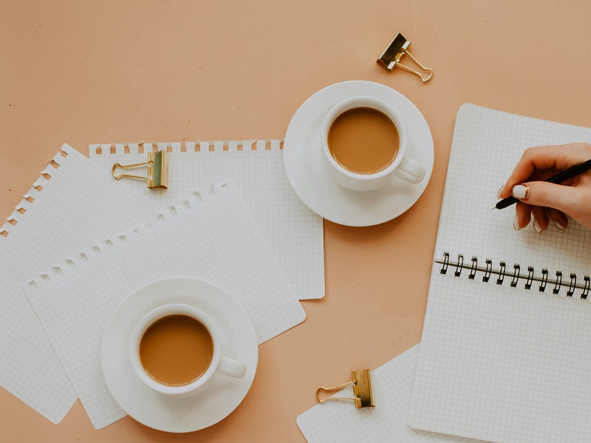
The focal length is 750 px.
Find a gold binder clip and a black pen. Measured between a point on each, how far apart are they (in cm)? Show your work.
Gold binder clip: pixel (357, 390), depth ≈ 67.2 cm
Black pen: pixel (582, 167), depth ≈ 64.3 cm
Offset in the image plane ≈ 27.6 cm
Depth offset = 67.2 - 64.3 = 2.9 cm
Straight-line distance = √(offset in the image plane² + depth offset²) = √(27.6² + 2.9²) = 27.8 cm
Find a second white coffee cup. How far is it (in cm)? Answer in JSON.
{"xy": [213, 366], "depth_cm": 63.0}
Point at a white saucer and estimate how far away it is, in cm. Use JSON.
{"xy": [212, 390], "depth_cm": 66.5}
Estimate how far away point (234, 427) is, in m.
0.684
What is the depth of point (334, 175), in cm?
65.7
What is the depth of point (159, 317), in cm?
64.2
